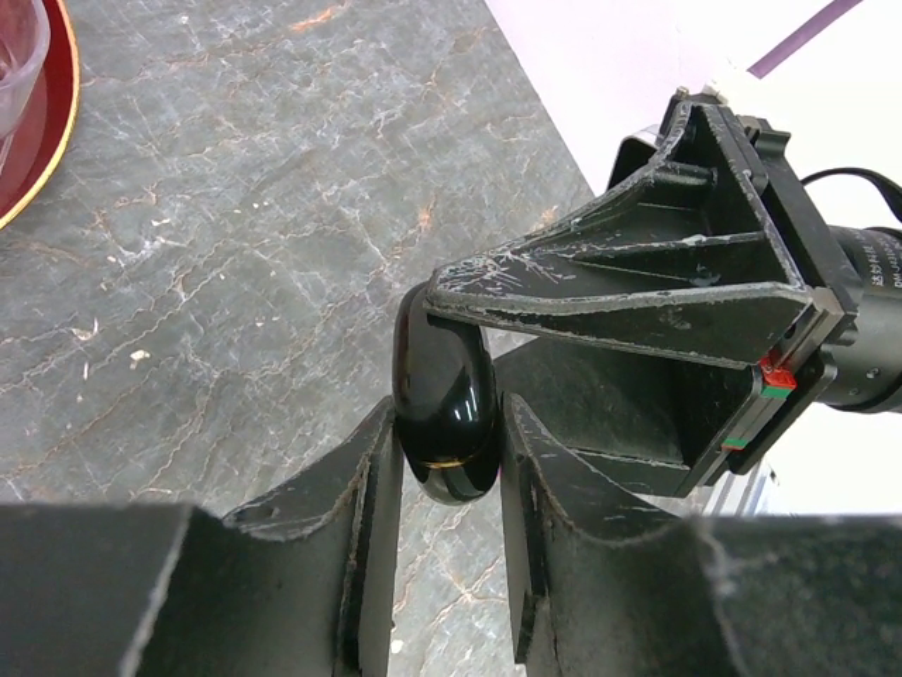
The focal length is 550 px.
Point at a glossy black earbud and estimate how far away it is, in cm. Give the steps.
Position in the image: (443, 374)
Opposite edges: (393, 396), (495, 393)
Size in pixels = sqrt((495 - 393)^2 + (396 - 393)^2) = 102 px
True size: about 2.2 cm
Distance = focal length * true size / size in pixels = 550 * 2.2 / 102 = 11.9 cm
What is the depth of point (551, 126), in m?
0.61
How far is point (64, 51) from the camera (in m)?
0.27
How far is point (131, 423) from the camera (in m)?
0.25
